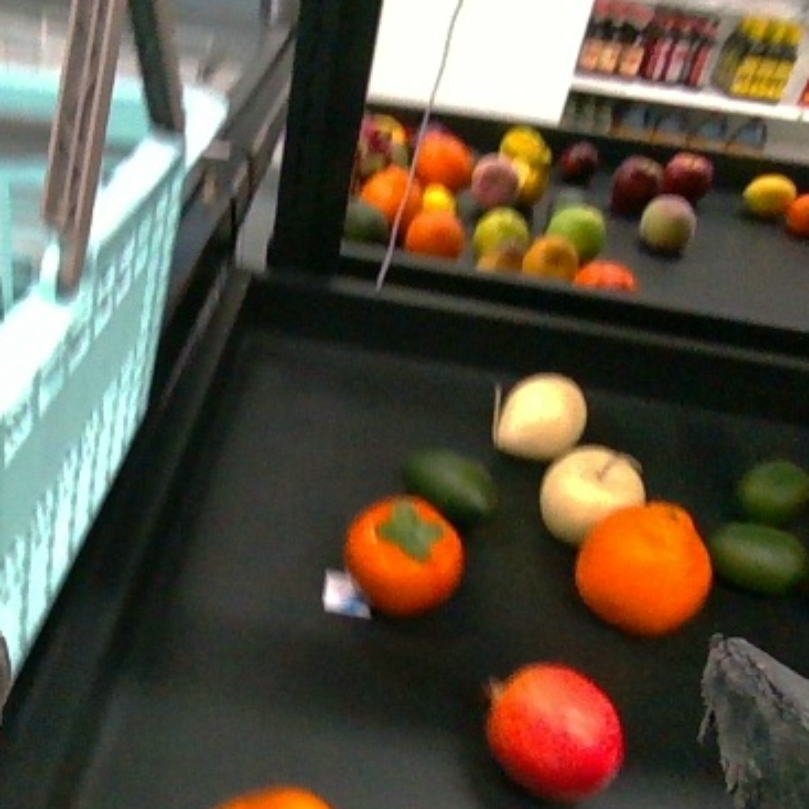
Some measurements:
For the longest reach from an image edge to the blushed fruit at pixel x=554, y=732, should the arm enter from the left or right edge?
left
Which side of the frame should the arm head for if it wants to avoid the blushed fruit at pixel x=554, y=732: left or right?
left
